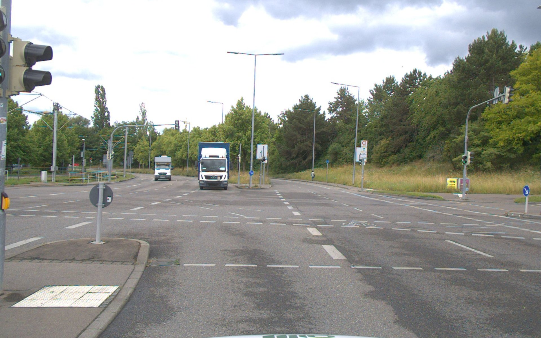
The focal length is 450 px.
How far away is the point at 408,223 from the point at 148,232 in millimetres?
7764

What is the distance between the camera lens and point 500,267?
7540 millimetres

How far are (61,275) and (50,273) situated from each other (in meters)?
0.19

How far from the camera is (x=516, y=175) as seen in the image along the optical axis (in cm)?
4079

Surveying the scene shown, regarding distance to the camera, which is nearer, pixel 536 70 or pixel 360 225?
pixel 360 225

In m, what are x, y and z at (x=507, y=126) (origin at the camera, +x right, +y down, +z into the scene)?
(23.69, -3.90, 46.30)

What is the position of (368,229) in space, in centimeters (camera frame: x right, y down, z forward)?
(251, 162, 1226)

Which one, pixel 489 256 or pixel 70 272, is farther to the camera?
pixel 489 256

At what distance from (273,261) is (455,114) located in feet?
159

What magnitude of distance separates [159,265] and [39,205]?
1388cm

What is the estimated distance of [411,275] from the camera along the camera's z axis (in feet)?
22.3

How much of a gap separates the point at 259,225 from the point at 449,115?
146ft

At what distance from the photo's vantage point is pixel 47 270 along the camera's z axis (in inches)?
258

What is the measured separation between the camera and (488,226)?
13.7 m

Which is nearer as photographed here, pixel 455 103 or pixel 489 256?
pixel 489 256

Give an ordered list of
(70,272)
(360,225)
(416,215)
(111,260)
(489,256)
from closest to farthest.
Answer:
1. (70,272)
2. (111,260)
3. (489,256)
4. (360,225)
5. (416,215)

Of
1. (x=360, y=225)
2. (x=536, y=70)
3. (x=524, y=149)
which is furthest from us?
(x=524, y=149)

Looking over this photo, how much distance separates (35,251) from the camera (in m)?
7.76

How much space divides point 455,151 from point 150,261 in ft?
155

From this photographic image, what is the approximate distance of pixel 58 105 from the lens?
49268 mm

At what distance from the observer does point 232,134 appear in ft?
194

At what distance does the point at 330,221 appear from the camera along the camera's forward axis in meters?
14.2

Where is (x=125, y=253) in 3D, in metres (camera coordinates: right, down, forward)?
(-2.51, 1.40, 7.63)
